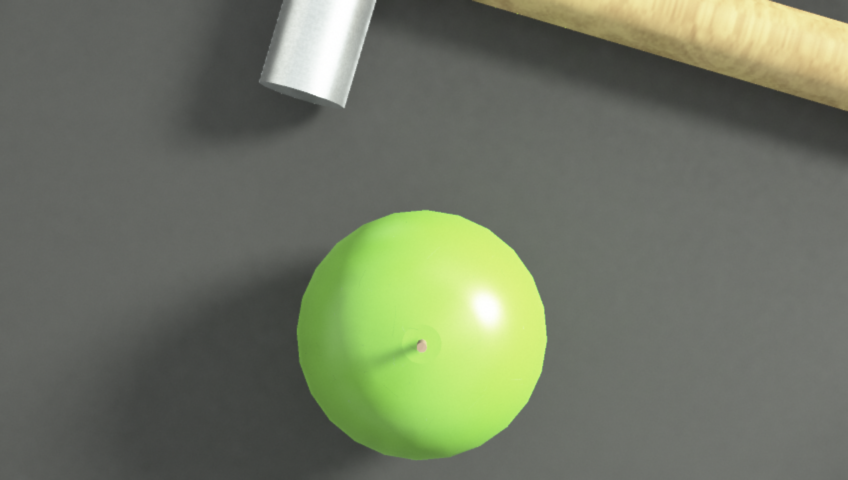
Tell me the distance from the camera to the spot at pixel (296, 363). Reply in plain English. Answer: In camera coordinates, the spot at pixel (296, 363) has a depth of 34 cm.
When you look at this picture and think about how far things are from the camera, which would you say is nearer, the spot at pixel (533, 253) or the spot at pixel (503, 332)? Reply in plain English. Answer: Between the spot at pixel (533, 253) and the spot at pixel (503, 332), the lens is nearest to the spot at pixel (503, 332).
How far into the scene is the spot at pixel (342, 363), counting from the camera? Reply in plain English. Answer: The spot at pixel (342, 363) appears at a camera distance of 28 cm.
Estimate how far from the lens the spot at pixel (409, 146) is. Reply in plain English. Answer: The estimated depth of the spot at pixel (409, 146) from the camera is 34 cm.
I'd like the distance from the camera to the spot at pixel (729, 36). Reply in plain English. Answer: Along the camera's viewing axis, the spot at pixel (729, 36) is 32 cm out.
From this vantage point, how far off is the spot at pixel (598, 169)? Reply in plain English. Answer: In camera coordinates, the spot at pixel (598, 169) has a depth of 34 cm.
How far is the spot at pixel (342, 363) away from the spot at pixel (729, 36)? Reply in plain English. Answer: The spot at pixel (342, 363) and the spot at pixel (729, 36) are 15 cm apart.
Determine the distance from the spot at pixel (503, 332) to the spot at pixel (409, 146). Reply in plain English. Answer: The Euclidean distance from the spot at pixel (503, 332) to the spot at pixel (409, 146) measures 8 cm.
